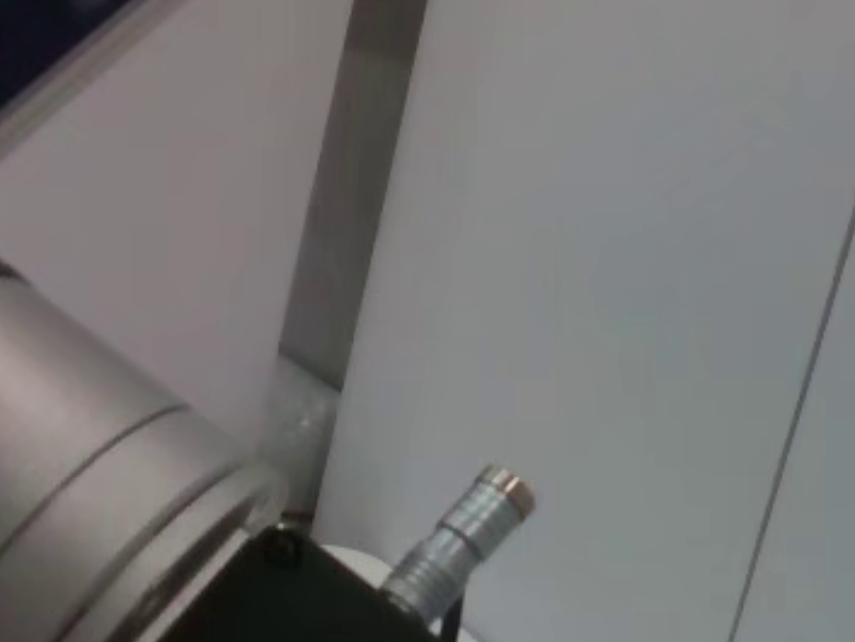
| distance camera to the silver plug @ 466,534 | 18.0 cm. |
